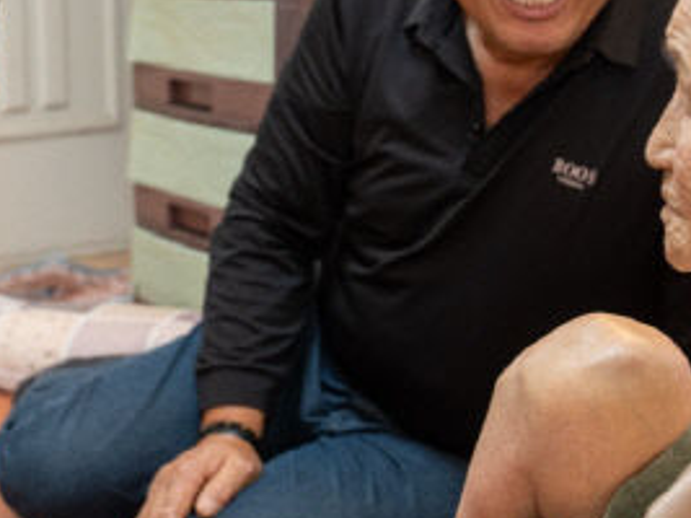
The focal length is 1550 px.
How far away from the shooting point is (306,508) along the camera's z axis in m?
1.90

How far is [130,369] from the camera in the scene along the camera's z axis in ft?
7.23

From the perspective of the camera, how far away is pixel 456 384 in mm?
1963

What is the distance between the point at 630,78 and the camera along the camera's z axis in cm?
185

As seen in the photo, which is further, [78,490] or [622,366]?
[78,490]

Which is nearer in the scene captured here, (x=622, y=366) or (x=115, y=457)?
(x=622, y=366)

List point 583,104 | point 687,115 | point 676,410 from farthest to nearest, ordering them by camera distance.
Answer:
point 583,104, point 676,410, point 687,115

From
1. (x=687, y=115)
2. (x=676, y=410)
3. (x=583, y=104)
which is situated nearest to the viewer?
(x=687, y=115)

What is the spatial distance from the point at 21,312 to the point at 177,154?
1.62 ft

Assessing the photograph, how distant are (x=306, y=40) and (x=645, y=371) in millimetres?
907

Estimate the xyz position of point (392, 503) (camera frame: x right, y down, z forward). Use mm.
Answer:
(56, 304, 1946)

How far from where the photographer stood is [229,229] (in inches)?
82.2

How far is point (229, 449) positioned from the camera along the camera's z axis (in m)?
1.96

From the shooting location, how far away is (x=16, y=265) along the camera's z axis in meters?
3.87

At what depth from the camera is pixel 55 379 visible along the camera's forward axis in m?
2.33

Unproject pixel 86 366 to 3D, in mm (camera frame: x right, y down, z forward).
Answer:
(-407, 170, 2415)

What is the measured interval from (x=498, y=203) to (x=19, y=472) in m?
0.77

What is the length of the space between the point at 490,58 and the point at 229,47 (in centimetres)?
121

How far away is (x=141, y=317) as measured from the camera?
2.80m

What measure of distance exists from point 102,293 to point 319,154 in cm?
164

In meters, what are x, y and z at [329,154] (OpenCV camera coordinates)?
(-0.02, -0.14, 2.04)

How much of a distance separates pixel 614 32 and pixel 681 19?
0.78 m

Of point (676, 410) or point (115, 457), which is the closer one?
point (676, 410)
